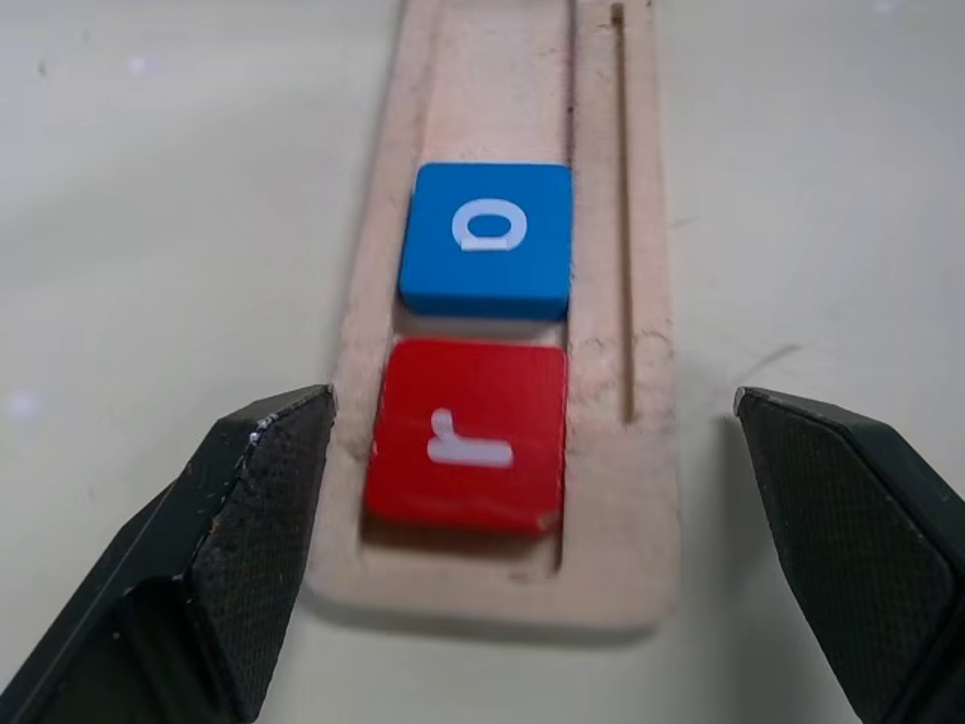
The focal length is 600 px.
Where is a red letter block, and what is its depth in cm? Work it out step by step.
Location: (469, 435)
Endpoints: (374, 429), (563, 442)
Apparent span = sqrt((563 - 374)**2 + (442 - 429)**2) = 189 px
True span ~ 3.1 cm
Distance = focal length * true span / apparent span = 600 * 3.1 / 189 = 9.8 cm
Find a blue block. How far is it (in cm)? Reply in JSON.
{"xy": [486, 240], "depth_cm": 11.2}
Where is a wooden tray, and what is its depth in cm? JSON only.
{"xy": [634, 500], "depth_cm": 9.6}
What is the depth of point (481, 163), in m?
0.119
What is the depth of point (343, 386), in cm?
10.5
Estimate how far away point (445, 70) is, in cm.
13.6
